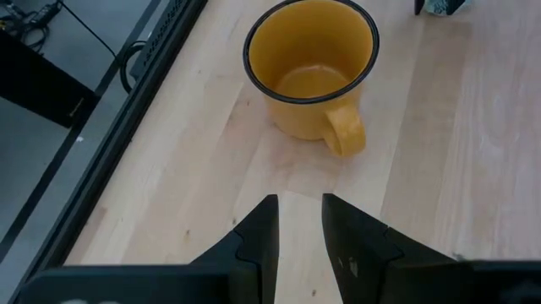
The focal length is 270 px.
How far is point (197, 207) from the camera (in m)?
0.30
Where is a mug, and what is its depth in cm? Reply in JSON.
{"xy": [310, 50], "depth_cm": 29.6}
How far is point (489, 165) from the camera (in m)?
0.26
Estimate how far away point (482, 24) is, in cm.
31.3
